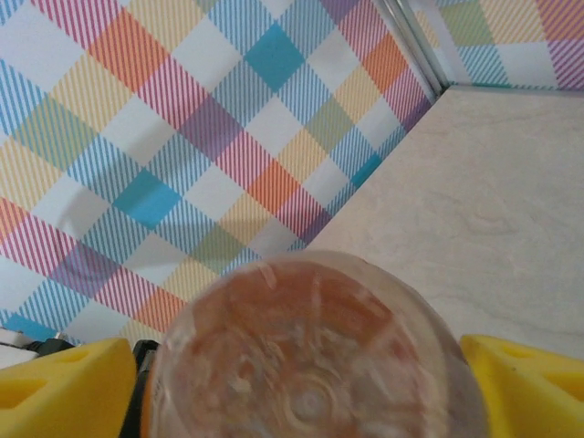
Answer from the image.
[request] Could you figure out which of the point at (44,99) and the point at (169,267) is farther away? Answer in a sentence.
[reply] Of the point at (44,99) and the point at (169,267), the more remote from the camera is the point at (169,267).
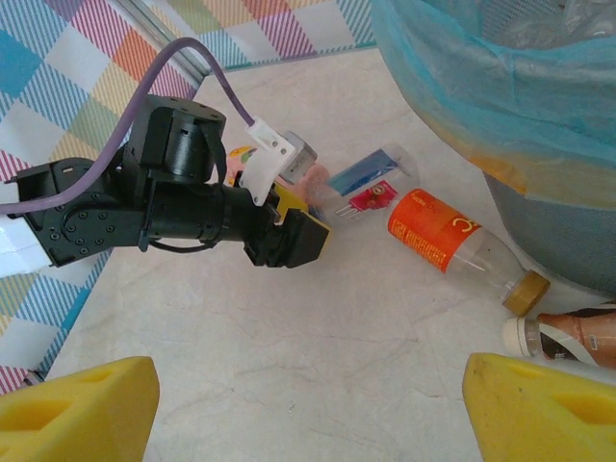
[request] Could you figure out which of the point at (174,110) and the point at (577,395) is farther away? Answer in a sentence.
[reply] Of the point at (174,110) and the point at (577,395), the more remote from the camera is the point at (174,110).
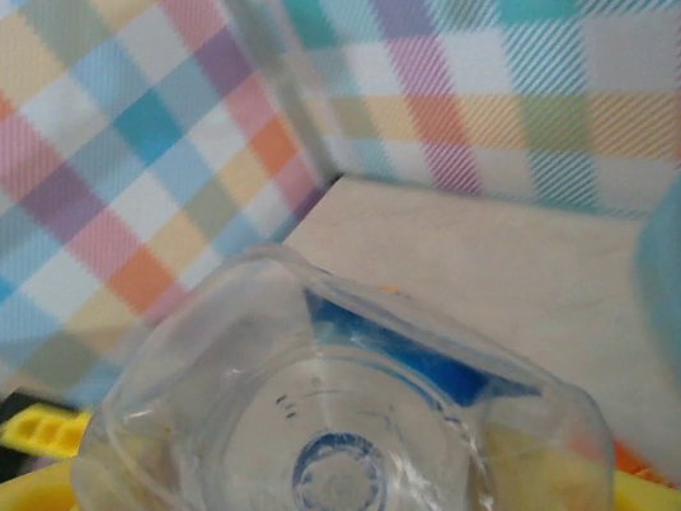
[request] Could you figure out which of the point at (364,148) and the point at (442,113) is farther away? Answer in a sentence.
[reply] Of the point at (364,148) and the point at (442,113), the more remote from the camera is the point at (364,148).
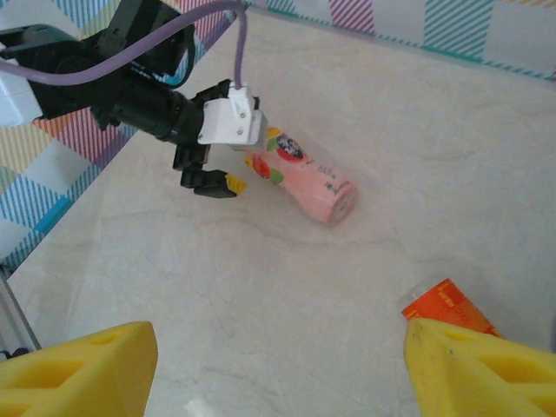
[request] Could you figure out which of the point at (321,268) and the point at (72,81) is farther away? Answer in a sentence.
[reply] Of the point at (321,268) and the point at (72,81), the more remote from the camera is the point at (321,268).
